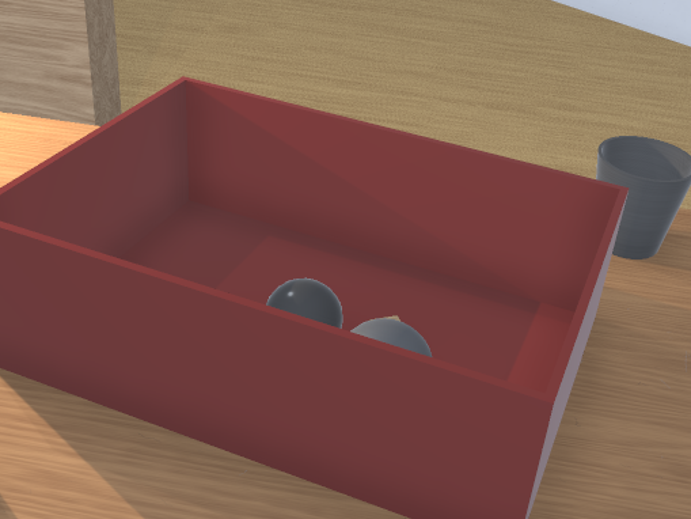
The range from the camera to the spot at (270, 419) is 562 mm.
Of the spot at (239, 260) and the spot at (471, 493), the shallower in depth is the spot at (471, 493).
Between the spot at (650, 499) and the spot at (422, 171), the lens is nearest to the spot at (650, 499).
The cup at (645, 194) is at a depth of 767 mm.
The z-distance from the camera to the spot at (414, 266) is 777 mm.
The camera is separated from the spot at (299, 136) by 761 mm.
